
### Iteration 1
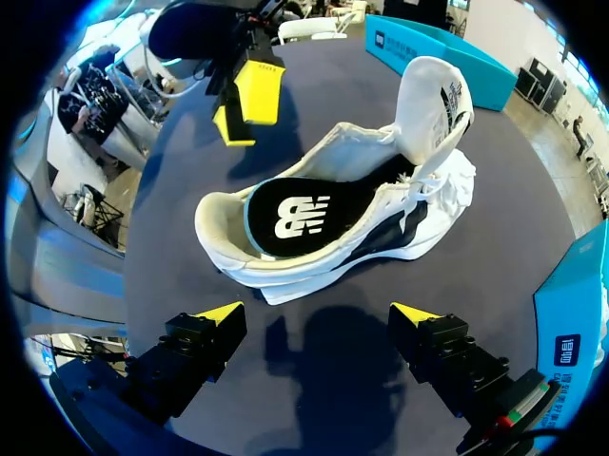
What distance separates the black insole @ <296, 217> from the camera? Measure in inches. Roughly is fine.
6 inches
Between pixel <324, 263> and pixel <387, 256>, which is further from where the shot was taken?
pixel <387, 256>
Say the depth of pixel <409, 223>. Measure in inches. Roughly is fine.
6 inches

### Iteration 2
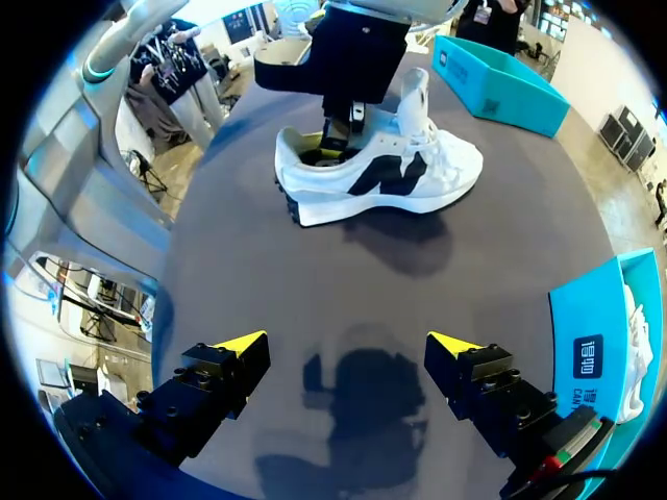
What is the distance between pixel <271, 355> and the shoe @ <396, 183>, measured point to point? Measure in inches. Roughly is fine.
10 inches
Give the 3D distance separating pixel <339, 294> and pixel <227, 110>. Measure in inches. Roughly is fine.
97 inches
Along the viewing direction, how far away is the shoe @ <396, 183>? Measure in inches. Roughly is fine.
9 inches
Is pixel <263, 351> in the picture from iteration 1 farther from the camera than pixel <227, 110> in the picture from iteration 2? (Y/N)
N

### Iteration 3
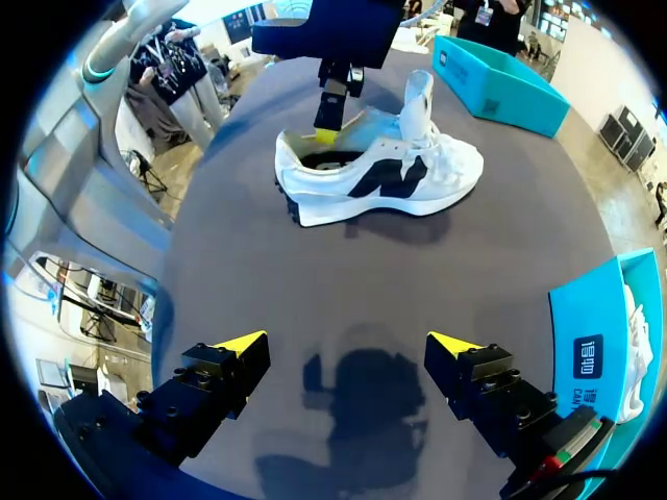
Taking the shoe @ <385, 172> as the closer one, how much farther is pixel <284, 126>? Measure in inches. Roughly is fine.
7 inches
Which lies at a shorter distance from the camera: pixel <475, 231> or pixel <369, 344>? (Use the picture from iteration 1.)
pixel <369, 344>

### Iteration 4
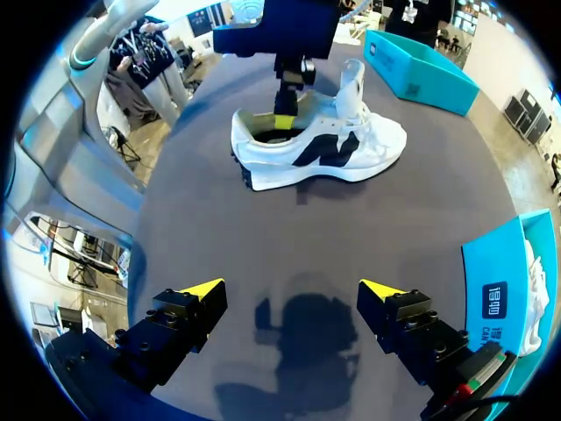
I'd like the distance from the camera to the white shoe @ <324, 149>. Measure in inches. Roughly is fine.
9 inches
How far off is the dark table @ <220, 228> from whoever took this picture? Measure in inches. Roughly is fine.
11 inches
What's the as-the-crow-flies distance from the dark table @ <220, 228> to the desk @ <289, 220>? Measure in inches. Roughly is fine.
4 inches
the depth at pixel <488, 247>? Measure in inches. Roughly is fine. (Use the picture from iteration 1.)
8 inches

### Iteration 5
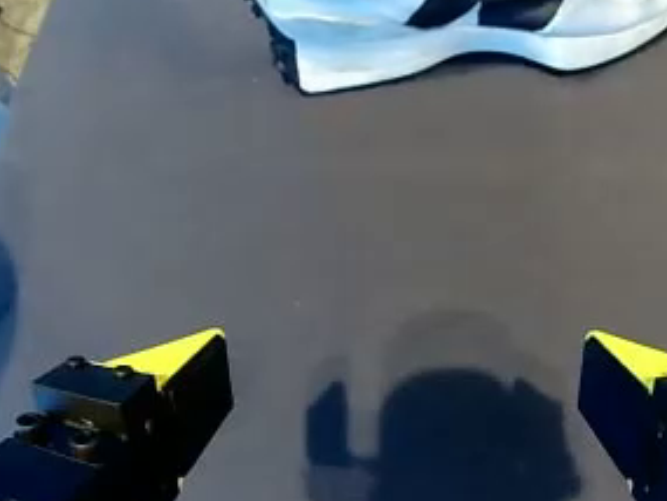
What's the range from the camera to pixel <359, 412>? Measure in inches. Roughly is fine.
10 inches
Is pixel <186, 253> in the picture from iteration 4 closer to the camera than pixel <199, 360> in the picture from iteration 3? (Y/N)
N
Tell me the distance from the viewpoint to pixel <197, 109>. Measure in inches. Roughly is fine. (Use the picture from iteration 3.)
40 inches

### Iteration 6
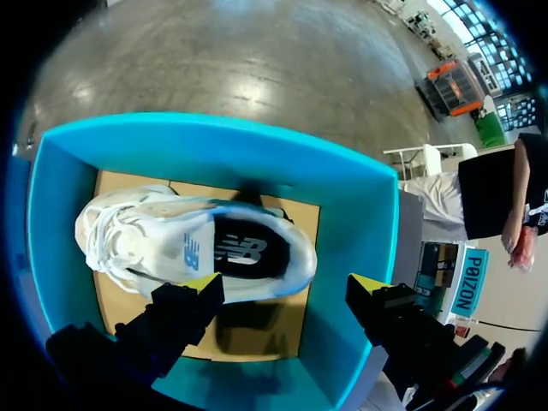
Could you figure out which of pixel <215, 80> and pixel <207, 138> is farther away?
pixel <215, 80>
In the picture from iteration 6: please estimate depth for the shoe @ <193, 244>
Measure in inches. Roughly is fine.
5 inches
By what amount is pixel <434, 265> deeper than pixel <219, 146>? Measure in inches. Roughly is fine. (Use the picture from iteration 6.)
29 inches
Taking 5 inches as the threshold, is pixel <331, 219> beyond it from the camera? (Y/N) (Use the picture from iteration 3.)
Y
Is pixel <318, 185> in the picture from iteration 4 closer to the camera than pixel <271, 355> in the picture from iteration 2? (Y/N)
N
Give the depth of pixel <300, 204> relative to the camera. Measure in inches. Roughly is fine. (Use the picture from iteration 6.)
10 inches
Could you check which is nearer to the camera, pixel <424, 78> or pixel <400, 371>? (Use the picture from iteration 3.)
pixel <424, 78>
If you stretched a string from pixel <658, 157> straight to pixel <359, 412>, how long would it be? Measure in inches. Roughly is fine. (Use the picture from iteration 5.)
8 inches
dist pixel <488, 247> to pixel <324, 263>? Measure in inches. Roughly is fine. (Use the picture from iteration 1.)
9 inches
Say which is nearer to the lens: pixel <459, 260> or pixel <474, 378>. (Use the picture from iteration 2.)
pixel <474, 378>
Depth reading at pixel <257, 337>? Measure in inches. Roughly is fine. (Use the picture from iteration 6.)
9 inches
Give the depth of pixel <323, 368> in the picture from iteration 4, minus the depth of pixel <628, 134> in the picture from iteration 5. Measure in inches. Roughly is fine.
-2 inches
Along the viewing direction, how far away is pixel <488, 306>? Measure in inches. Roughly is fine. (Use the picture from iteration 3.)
9 inches
